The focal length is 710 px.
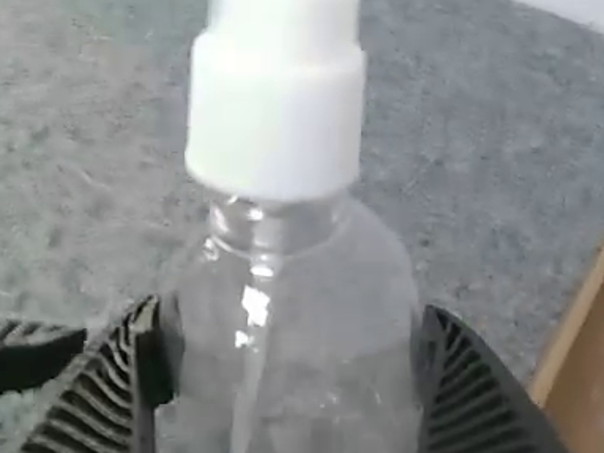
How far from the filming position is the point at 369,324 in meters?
0.119

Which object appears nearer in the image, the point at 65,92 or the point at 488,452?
the point at 488,452

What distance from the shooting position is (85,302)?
1.085 feet

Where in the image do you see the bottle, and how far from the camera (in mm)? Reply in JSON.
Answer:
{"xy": [297, 336], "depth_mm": 116}

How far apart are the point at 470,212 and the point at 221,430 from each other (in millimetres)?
270

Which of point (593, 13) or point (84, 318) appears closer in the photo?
point (84, 318)

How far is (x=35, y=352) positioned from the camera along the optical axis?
178mm

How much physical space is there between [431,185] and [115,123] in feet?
0.573

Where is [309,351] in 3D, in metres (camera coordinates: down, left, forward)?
(0.020, -0.001, 0.117)

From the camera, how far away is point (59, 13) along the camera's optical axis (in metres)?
0.438

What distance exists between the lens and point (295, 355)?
11.7 centimetres

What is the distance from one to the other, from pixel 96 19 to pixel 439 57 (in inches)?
8.43

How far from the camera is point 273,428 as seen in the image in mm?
121

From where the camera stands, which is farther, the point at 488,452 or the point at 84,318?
the point at 84,318

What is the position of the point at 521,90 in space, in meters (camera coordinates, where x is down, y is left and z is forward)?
(-0.082, -0.133, 0.422)

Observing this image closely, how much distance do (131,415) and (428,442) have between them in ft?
0.130

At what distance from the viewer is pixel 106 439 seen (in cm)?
9.4

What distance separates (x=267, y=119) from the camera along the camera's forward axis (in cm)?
9.9
